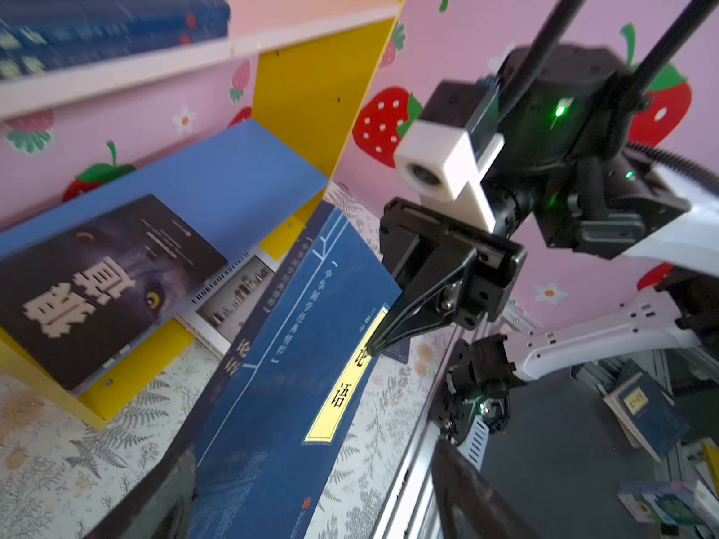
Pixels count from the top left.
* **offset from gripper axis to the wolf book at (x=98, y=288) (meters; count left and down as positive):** (0.241, 0.068)
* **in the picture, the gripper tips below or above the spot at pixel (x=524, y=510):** above
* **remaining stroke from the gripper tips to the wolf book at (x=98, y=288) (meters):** 0.242
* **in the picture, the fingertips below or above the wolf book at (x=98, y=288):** below
